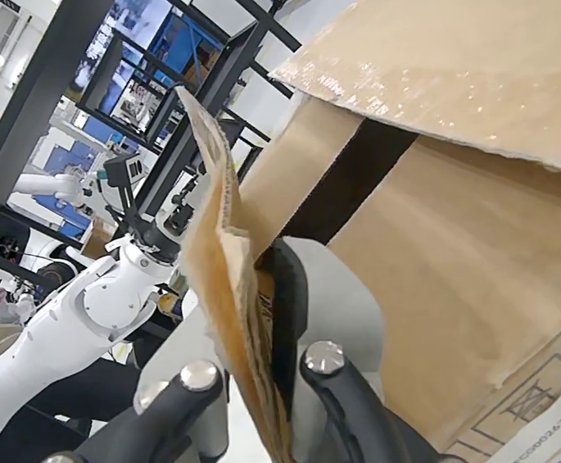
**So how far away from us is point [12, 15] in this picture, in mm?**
approx. 4651 millimetres

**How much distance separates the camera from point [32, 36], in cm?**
approx. 476.8 centimetres

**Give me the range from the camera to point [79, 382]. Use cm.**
approx. 90.8 centimetres

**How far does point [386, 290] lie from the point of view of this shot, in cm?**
approx. 15.5 centimetres

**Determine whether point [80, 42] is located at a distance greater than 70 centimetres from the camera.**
yes

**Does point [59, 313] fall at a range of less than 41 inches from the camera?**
yes

